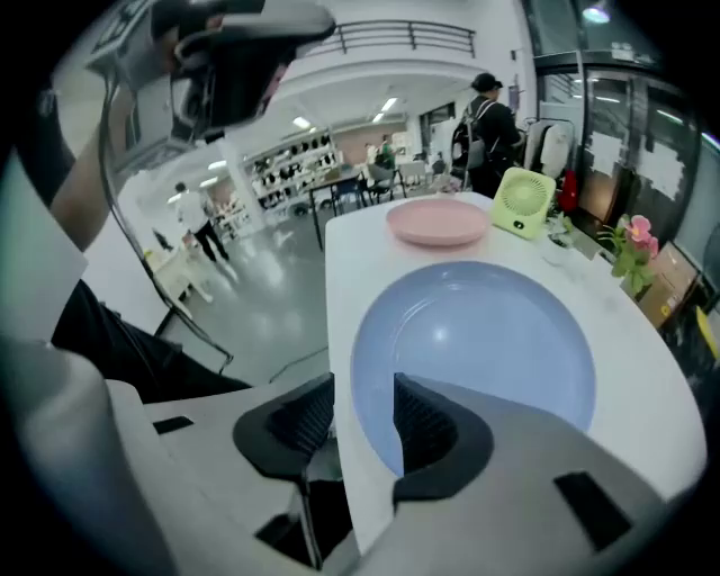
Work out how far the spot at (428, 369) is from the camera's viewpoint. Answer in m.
Around 0.191 metres

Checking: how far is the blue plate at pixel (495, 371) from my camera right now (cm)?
Around 16.2 centimetres

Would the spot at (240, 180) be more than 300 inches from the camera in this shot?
No

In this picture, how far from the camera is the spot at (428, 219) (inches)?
Around 16.4 inches

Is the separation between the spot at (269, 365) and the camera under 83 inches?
Yes

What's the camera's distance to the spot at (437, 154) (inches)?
Around 211.0 inches

